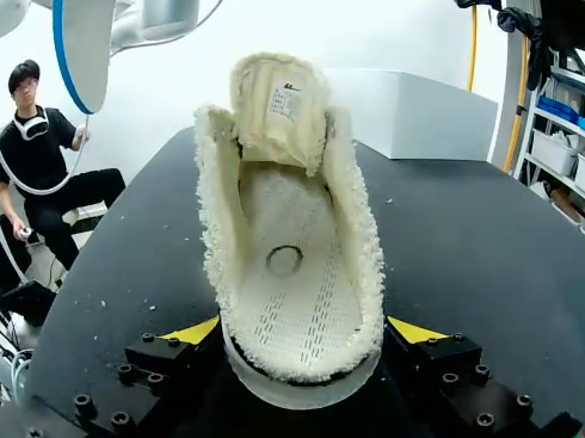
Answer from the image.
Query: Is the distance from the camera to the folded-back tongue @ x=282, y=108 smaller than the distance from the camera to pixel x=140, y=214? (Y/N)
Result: Y.
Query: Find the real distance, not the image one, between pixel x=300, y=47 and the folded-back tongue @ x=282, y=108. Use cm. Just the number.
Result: 145
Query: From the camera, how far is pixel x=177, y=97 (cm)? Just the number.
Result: 130
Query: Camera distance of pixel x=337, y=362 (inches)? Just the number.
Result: 3
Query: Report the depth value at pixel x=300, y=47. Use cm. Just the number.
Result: 125
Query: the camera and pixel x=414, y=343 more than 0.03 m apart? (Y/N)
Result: Y.
